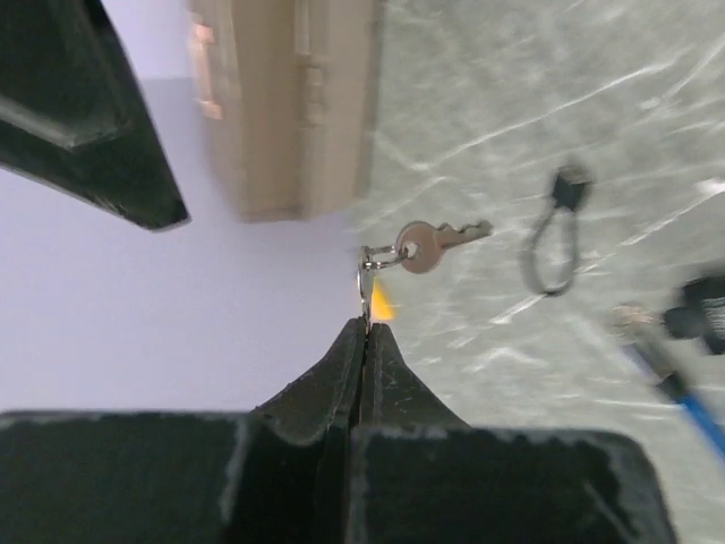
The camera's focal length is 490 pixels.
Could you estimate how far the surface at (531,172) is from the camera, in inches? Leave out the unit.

19.3

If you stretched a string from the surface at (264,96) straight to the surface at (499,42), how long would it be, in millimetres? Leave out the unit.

314

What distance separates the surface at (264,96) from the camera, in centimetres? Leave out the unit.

65.2

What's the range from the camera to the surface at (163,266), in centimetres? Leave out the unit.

78.3

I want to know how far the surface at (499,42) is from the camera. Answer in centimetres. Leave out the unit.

48.5

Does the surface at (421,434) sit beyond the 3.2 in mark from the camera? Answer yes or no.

No

